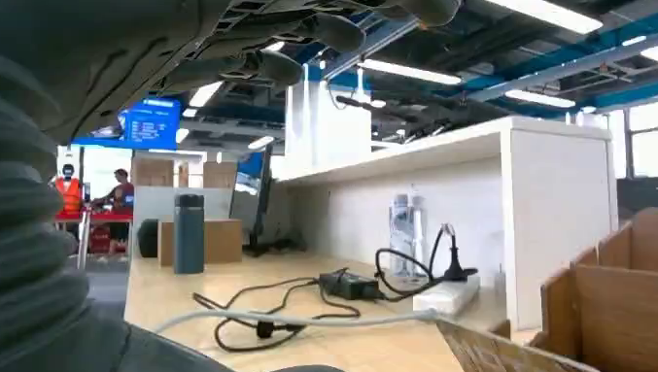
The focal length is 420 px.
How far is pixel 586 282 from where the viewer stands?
215 millimetres

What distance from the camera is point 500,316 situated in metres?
0.547

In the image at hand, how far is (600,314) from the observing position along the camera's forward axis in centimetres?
21.0

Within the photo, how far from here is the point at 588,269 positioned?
0.698 feet

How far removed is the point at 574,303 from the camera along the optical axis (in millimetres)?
219

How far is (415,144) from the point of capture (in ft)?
2.130
